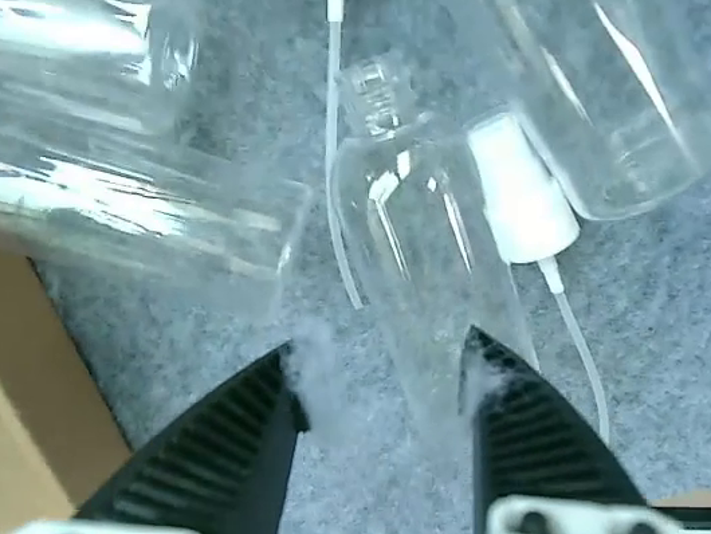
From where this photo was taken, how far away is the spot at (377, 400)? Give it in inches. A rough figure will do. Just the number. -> 9
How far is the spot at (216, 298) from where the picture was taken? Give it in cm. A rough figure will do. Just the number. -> 21
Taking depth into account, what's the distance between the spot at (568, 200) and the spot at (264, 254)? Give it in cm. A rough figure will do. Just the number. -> 10
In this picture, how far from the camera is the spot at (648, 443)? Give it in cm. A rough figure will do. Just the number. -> 22
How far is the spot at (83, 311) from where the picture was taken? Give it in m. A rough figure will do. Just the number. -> 0.21
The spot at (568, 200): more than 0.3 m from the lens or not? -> No.
